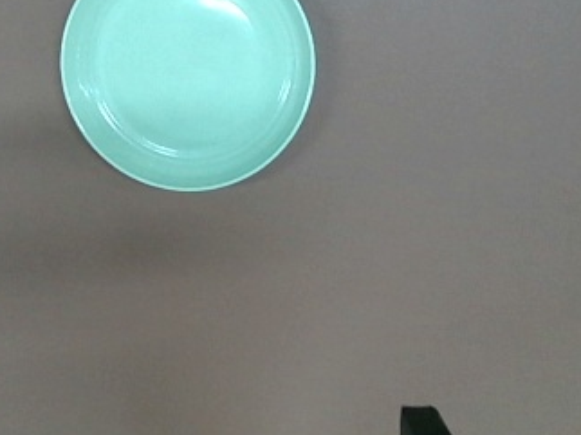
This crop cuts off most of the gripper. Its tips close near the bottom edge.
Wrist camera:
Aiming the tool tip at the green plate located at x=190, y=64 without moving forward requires 2.5 centimeters left and 9.5 centimeters up.
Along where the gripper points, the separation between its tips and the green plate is 41.3 centimeters.
